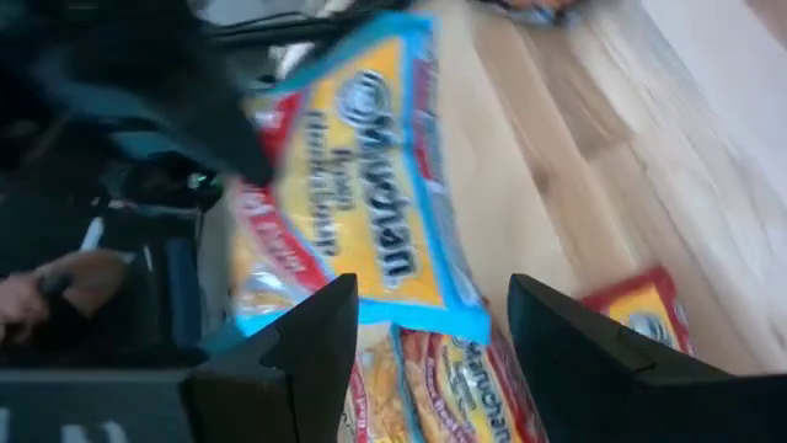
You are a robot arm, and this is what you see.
Input: Is the light blue Maruchan packet at (351,214) higher or lower than the gripper's aim point in the wrist camera, and by what distance? No need to be exact.
Output: 5 mm up
Input: Left or right of the gripper: the light blue Maruchan packet at (351,214)?
Output: left
Input: Compute the distance along the gripper's forward axis from the finger tips to the light blue Maruchan packet at (351,214). No need to be exact.
Output: 50 mm
